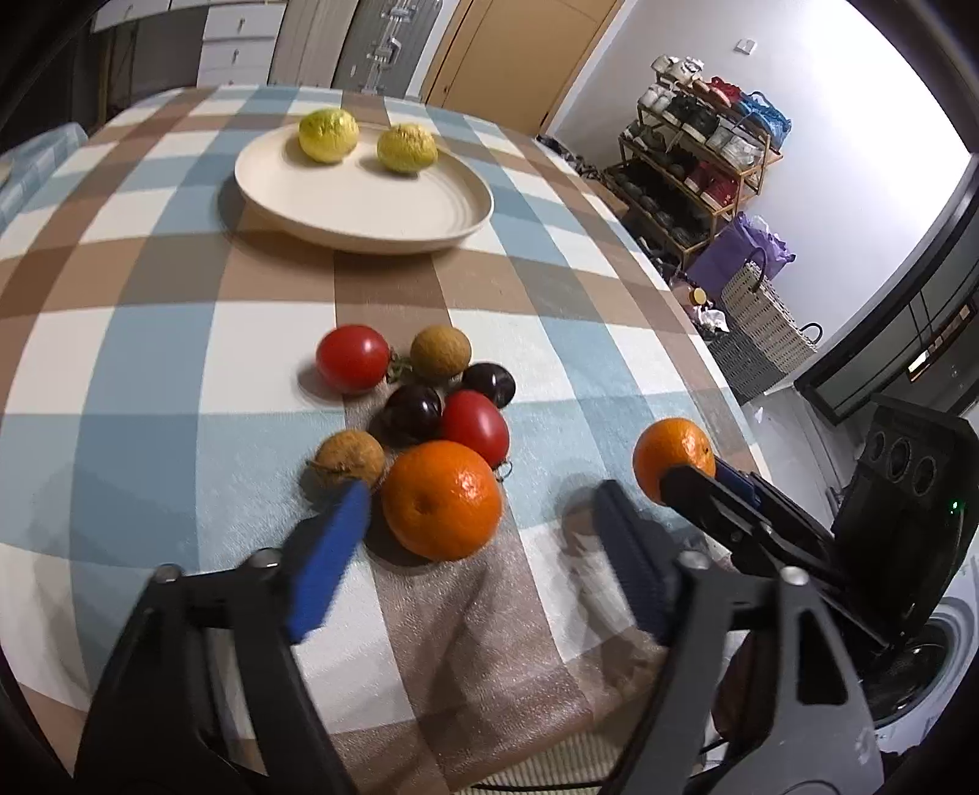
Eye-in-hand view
How wide should I open the fingers to get around the orange at pixel column 440, row 492? Roughly is fine. 4 cm
Measure the greener fruit at pixel column 328, row 133 to the checked cloth at pixel column 164, row 406, straight line. Roughly is fine. 23 cm
For the log: distance between the orange at pixel column 440, row 492 and the plate at pixel column 352, row 205? Roughly is fine. 22 cm
